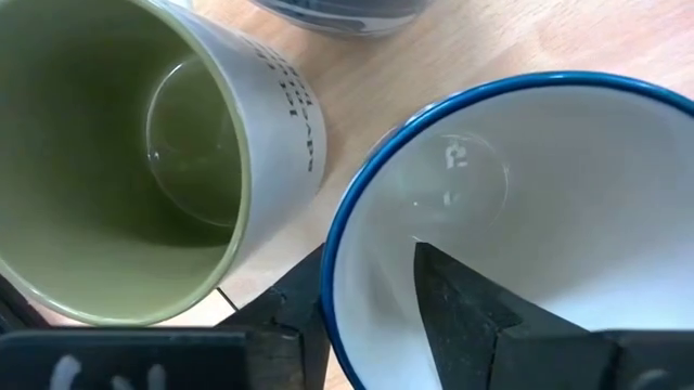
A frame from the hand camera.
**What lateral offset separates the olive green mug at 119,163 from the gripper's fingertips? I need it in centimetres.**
I'd say 11.1cm left.

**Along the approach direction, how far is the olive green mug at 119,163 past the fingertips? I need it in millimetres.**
Approx. 52mm.

